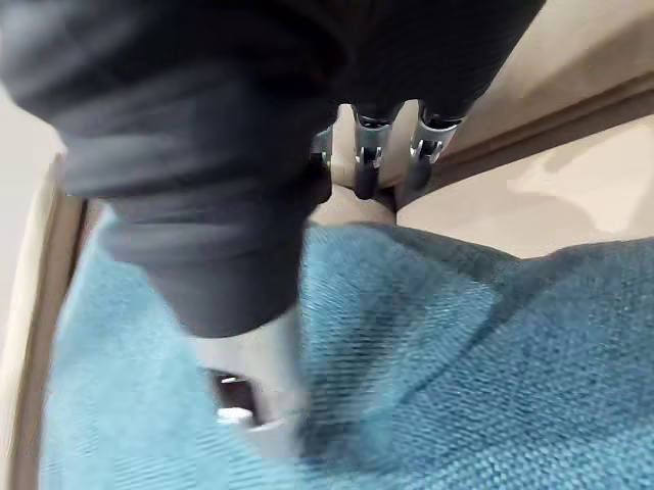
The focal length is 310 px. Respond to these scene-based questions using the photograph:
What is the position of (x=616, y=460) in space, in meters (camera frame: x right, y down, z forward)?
(0.069, 0.047, 0.069)

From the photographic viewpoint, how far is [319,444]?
0.10 m

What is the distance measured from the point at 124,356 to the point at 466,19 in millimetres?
172

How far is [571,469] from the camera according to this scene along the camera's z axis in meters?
0.07

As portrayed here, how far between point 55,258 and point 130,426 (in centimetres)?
36.0

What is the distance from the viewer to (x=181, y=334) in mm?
141

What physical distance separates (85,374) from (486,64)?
194 millimetres

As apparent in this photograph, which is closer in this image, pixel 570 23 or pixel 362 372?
pixel 362 372

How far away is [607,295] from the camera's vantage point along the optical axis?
81 millimetres

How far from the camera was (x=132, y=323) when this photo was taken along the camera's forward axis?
0.15 meters

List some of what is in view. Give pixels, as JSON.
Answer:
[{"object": "cushion", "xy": [470, 338]}]

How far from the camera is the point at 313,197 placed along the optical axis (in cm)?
6.3

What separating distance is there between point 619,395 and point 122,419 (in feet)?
0.55

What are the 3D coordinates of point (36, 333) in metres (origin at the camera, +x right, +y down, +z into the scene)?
(-0.331, 0.089, 0.357)

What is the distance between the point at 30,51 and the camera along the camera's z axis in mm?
38

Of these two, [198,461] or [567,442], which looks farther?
[198,461]

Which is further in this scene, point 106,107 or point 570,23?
point 570,23

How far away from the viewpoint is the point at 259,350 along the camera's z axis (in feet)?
0.22
